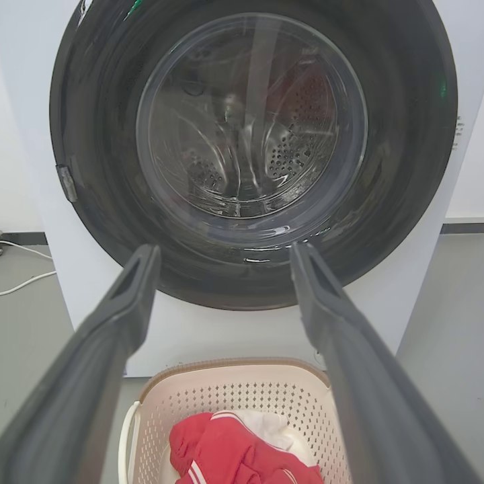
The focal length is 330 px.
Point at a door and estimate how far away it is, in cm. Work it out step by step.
Pixel: (409, 134)
Edge pixels: (54, 155), (449, 155)
Size in the image = 449 - 54 = 395 px
Physical size ≈ 49.0 cm
Depth = focal length × physical size / size in the image = 330 × 49.0 / 395 = 40.9 cm
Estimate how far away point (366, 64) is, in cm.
37.6
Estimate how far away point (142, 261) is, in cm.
9.8
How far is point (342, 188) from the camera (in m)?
0.481
